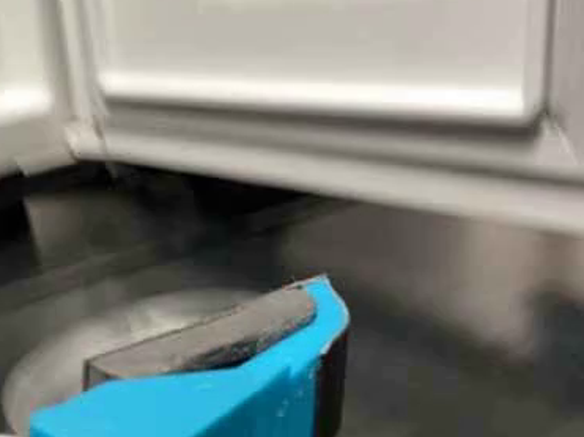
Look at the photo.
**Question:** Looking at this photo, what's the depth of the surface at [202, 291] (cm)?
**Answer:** 31.7 cm

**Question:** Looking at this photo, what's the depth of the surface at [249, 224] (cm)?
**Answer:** 39.8 cm

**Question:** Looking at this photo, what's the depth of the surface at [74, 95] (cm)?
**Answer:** 43.1 cm

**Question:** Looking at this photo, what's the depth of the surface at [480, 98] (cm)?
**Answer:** 25.1 cm

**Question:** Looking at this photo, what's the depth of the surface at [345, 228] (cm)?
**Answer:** 38.0 cm

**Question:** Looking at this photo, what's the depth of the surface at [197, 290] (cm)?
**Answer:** 31.8 cm

